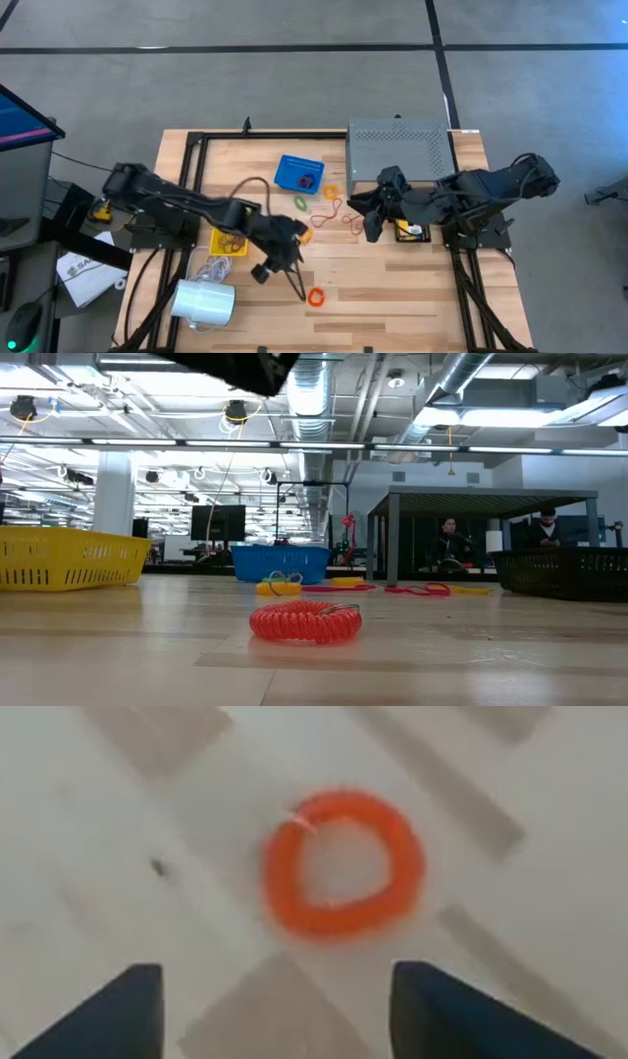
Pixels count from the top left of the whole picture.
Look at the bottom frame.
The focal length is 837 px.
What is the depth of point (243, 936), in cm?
28.5
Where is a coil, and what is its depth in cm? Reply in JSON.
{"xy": [340, 866], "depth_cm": 29.0}
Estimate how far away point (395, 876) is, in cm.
28.7
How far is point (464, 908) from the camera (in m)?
0.28
